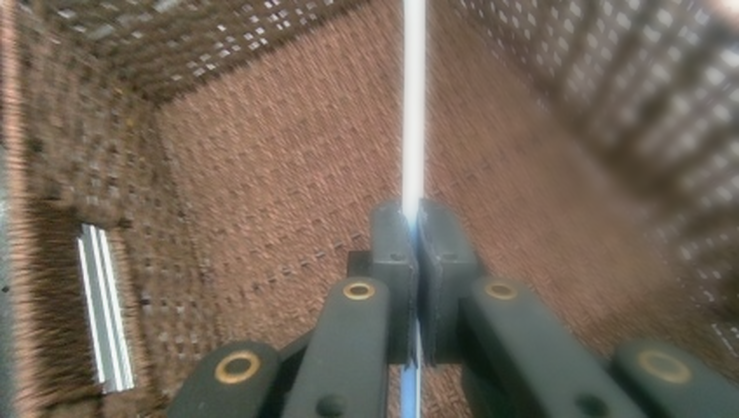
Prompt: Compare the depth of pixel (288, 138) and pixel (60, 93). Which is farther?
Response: Pixel (288, 138).

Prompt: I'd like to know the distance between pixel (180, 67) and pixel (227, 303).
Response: 187 mm.

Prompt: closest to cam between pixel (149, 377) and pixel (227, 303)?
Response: Pixel (149, 377).

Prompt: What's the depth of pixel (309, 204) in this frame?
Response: 260 mm.

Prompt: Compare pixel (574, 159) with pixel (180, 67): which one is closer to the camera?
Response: Pixel (574, 159).

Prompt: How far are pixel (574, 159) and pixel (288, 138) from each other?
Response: 195 mm.

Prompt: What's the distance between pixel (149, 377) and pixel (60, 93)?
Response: 157 mm.

